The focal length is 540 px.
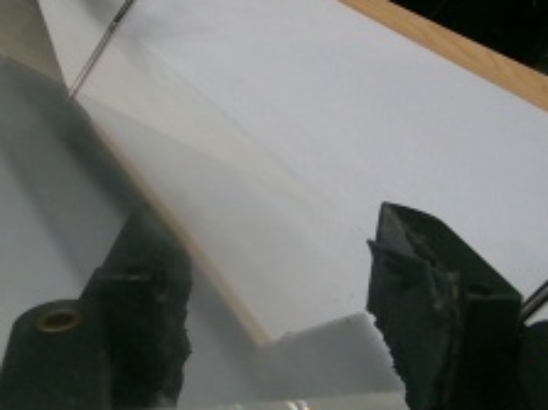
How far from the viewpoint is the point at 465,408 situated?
3.12 inches

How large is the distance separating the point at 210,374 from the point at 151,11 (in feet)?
1.04

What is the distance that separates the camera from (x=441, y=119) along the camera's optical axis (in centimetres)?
33.2

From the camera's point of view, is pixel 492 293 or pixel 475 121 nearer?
pixel 492 293

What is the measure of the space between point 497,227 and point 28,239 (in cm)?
21.8

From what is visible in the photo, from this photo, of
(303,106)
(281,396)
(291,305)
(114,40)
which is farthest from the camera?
(114,40)

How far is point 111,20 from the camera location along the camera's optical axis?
0.40 metres

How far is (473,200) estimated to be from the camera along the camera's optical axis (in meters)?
0.28

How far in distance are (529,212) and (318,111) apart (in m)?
0.13

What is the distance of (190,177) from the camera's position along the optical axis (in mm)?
269

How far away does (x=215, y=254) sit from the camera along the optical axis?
232mm

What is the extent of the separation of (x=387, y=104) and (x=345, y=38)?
9.1 cm

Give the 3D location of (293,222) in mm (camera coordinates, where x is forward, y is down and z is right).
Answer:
(252, 8, 9)

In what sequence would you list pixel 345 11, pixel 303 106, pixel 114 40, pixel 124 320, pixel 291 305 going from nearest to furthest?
1. pixel 124 320
2. pixel 291 305
3. pixel 303 106
4. pixel 114 40
5. pixel 345 11

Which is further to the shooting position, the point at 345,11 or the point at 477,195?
the point at 345,11

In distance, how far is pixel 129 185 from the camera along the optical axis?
0.855 ft

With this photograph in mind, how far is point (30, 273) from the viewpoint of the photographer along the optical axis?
214 millimetres

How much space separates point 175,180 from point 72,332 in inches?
7.96

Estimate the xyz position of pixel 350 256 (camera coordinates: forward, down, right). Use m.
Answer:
(0.240, 0.023, 0.033)

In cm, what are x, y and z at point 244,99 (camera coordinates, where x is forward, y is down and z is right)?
(32.9, -6.4, -1.9)

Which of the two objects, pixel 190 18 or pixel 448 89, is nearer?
pixel 448 89

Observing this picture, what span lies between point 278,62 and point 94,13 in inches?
6.01

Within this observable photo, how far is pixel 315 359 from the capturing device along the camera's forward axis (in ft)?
0.65
